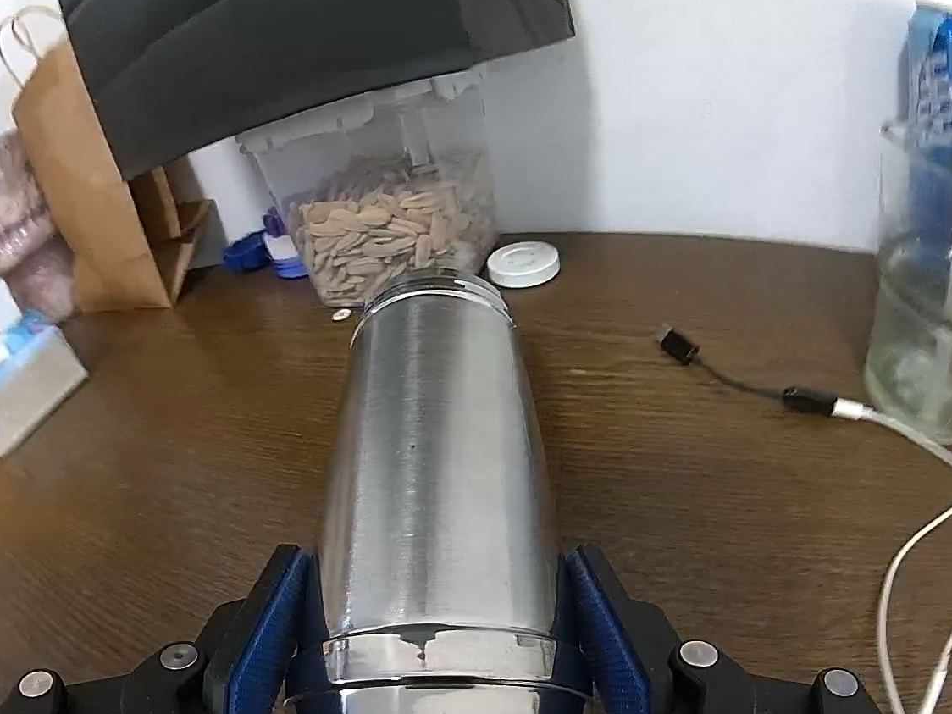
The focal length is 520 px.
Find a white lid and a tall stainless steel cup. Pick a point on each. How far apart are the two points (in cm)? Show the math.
White lid: pixel (524, 263), depth ≈ 27.6 cm
Tall stainless steel cup: pixel (434, 478), depth ≈ 10.2 cm
Gap in the image plane ≈ 10.5 cm
Depth gap = 27.6 - 10.2 = 17.4 cm
Straight-line distance = sqrt(gap in the image plane^2 + depth gap^2) = sqrt(10.5^2 + 17.4^2) = 20.3 cm
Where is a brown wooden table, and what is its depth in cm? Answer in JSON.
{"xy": [658, 503], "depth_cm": 15.7}
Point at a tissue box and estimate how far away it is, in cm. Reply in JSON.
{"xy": [14, 384], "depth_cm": 29.0}
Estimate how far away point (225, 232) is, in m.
0.427
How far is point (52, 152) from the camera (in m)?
0.337
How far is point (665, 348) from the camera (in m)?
0.207
